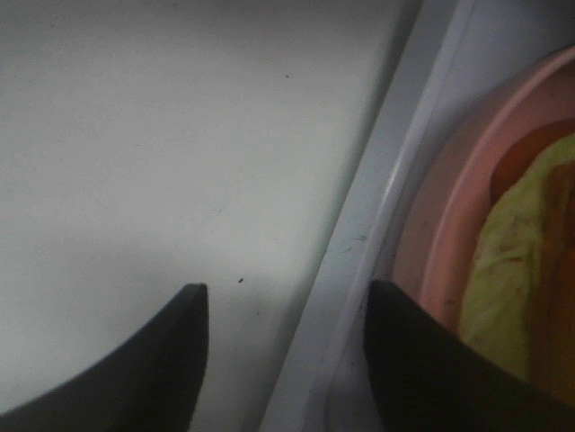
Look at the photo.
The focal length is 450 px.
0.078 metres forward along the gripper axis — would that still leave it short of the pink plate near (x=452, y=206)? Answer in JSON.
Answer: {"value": false}
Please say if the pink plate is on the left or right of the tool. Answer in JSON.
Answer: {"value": "right"}
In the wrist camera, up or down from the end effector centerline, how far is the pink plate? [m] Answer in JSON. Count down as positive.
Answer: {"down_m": -0.014}
